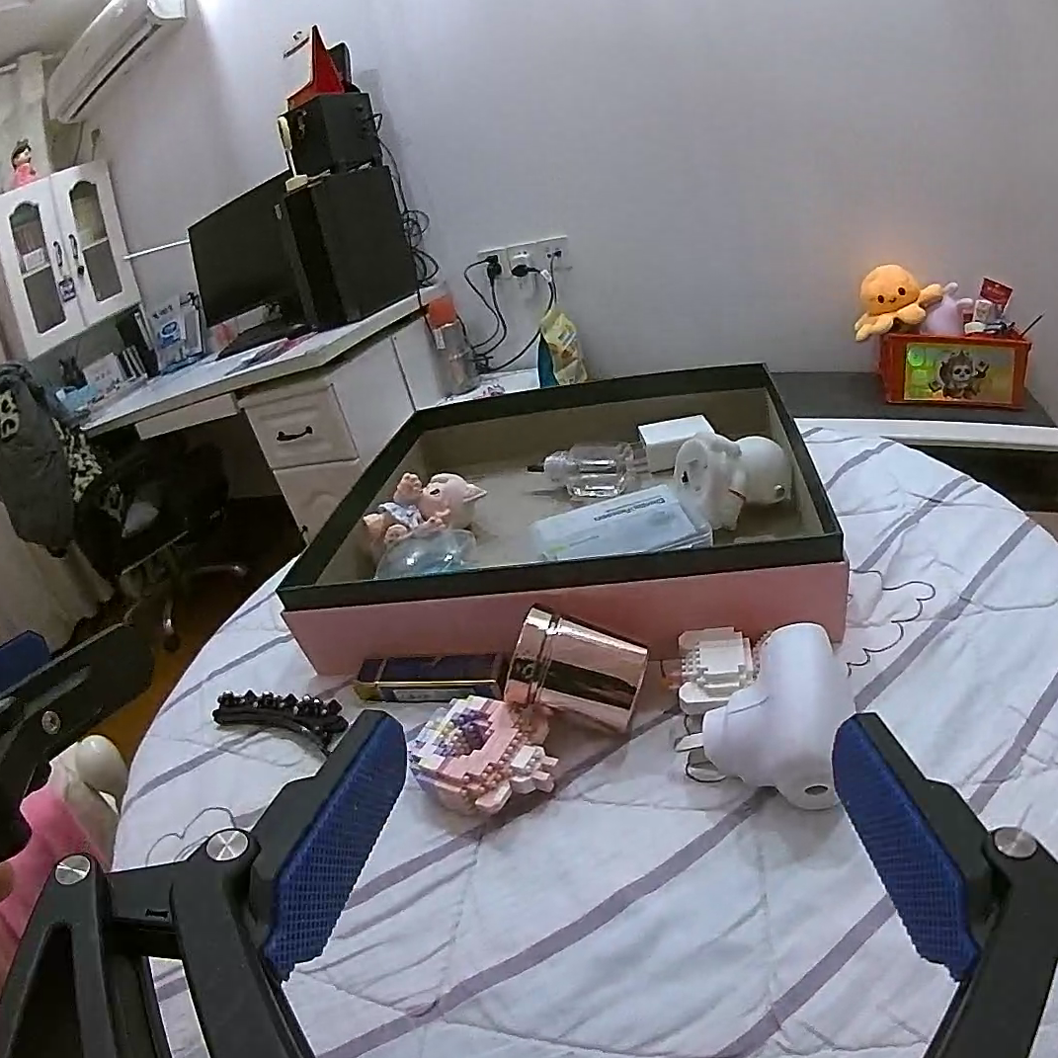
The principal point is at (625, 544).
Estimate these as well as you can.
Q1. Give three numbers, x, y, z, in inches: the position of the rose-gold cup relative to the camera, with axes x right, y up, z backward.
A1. -0.6, -1.7, -9.3

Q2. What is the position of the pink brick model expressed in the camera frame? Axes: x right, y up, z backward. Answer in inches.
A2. -2.1, -3.0, -9.0

